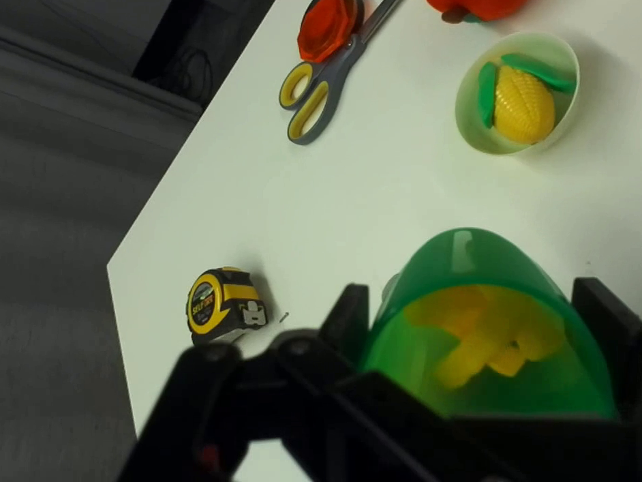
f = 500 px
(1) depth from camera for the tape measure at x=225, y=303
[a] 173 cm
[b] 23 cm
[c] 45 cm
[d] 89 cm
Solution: [c]
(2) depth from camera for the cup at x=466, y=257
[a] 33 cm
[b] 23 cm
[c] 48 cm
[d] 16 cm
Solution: [d]
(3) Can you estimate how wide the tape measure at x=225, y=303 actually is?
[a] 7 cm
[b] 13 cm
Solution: [a]
